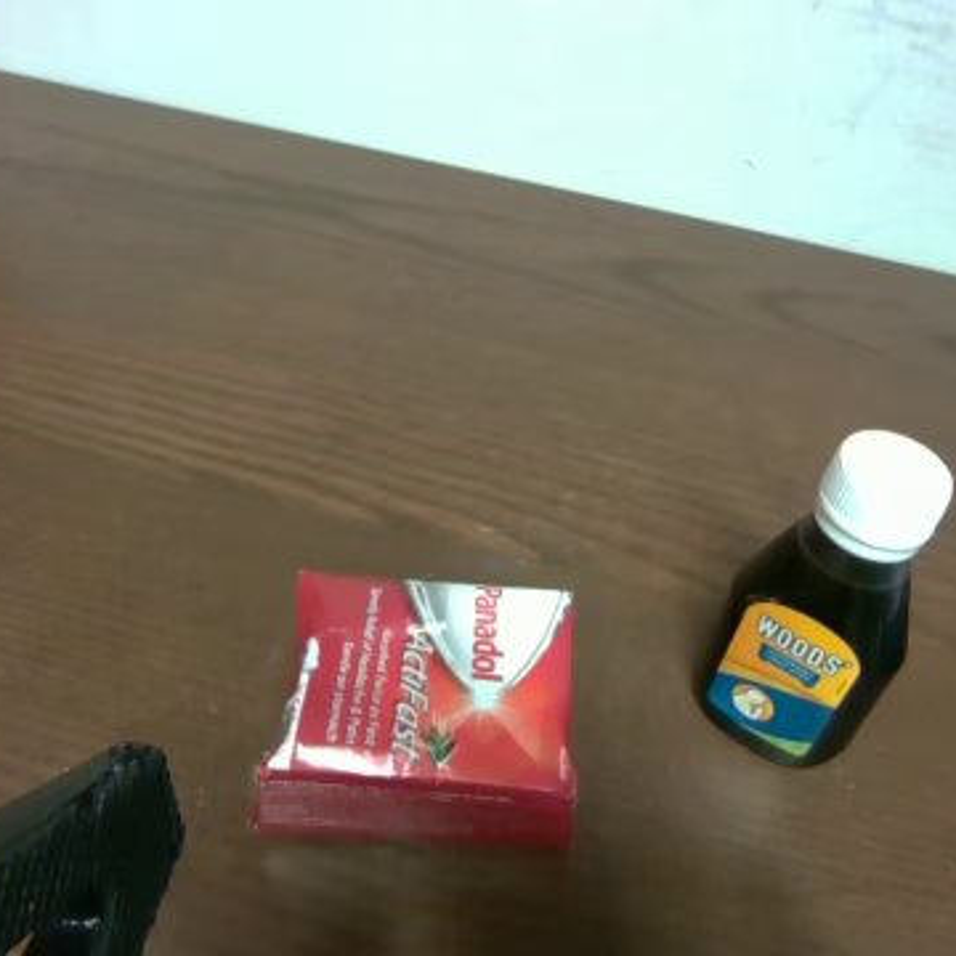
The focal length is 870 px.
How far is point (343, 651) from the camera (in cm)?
24.4
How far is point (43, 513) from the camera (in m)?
0.312
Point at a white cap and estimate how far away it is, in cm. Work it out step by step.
Pixel: (885, 492)
Opposite edges: (851, 551), (914, 441)
Size in pixels = √((914 - 851)² + (551 - 441)²) = 127 px
Real size ≈ 3.3 cm
Distance from the camera = focal length × real size / size in pixels = 870 × 3.3 / 127 = 22.6 cm
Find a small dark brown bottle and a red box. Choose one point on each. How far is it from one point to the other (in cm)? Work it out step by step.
Small dark brown bottle: at (803, 665), depth ≈ 24.8 cm
Red box: at (426, 728), depth ≈ 23.3 cm
Difference across the image ≈ 10.7 cm
Depth difference = 24.8 - 23.3 = 1.5 cm
Straight-line distance = √(difference across the image² + depth difference²) = √(10.7² + 1.5²) = 10.8 cm
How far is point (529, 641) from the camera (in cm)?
25.9
